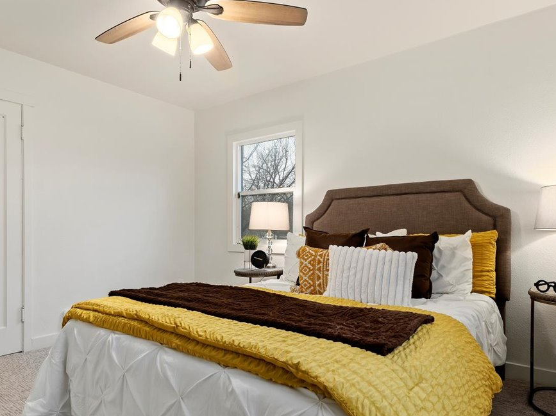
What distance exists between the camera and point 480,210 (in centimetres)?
266

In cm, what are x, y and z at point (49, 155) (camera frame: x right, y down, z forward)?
(-207, -47, 345)

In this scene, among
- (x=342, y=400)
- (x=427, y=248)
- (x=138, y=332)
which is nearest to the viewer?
(x=342, y=400)

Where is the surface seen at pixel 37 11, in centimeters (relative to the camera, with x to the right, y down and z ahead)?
(-163, -133, 263)

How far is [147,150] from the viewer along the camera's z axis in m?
4.29

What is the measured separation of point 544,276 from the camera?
2468 millimetres

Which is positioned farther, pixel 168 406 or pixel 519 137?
pixel 519 137

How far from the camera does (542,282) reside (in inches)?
84.5

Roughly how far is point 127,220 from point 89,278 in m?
0.71

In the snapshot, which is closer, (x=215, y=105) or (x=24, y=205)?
(x=24, y=205)

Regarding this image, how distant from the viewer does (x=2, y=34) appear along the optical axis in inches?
116

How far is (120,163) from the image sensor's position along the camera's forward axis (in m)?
4.03

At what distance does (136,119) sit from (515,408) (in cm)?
416

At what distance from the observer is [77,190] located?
365 centimetres

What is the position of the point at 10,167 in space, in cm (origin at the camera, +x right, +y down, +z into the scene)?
(-223, -34, 319)

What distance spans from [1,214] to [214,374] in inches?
113

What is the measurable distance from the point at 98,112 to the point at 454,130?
10.8 ft

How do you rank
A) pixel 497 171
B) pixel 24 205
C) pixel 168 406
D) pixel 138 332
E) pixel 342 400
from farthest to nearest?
1. pixel 24 205
2. pixel 497 171
3. pixel 138 332
4. pixel 168 406
5. pixel 342 400

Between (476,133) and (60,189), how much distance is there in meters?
3.57

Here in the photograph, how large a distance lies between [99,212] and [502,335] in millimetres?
3601

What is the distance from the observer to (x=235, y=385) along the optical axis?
1.12m

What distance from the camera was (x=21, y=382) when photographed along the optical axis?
8.40ft

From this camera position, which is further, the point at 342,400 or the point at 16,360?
the point at 16,360
